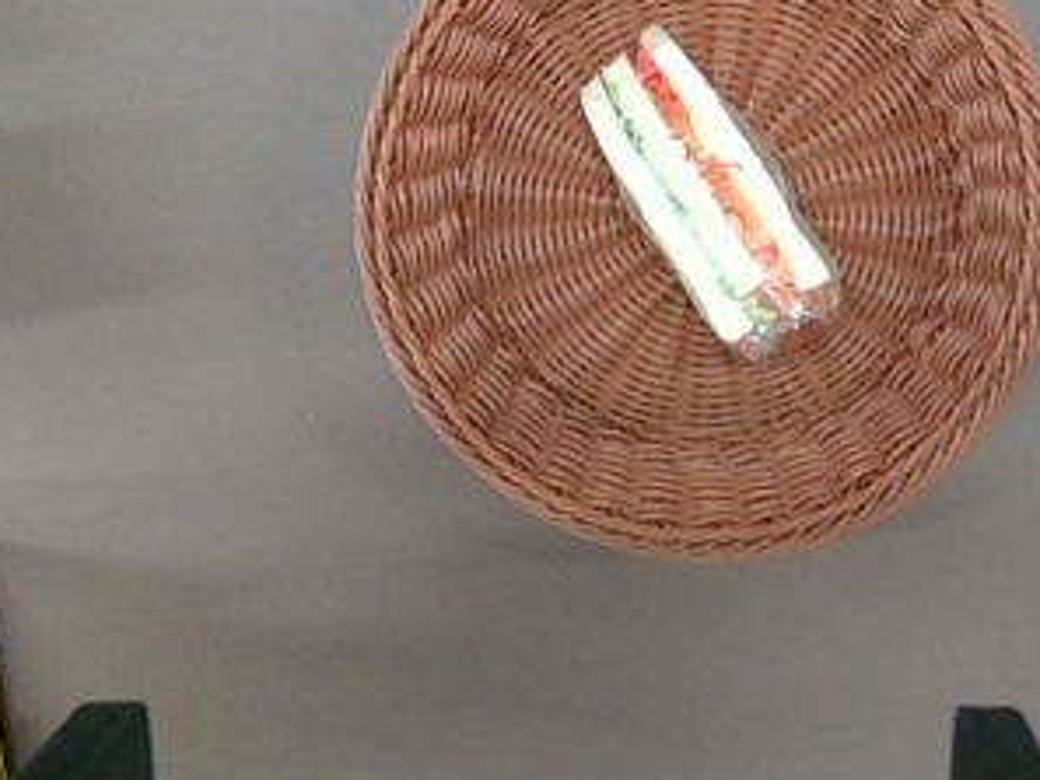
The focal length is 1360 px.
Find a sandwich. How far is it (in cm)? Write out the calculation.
Pixel: (709, 194)
Opposite edges: (649, 229), (760, 156)
Apparent span = √((760 − 649)² + (229 − 156)²) = 133 px
True span ≈ 5.1 cm
Depth = focal length × true span / apparent span = 1360 × 5.1 / 133 = 52.2 cm
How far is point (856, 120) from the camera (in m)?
0.595
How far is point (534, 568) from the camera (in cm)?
64.7
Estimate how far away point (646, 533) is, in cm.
58.6
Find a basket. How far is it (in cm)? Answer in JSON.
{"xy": [481, 204], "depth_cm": 60.8}
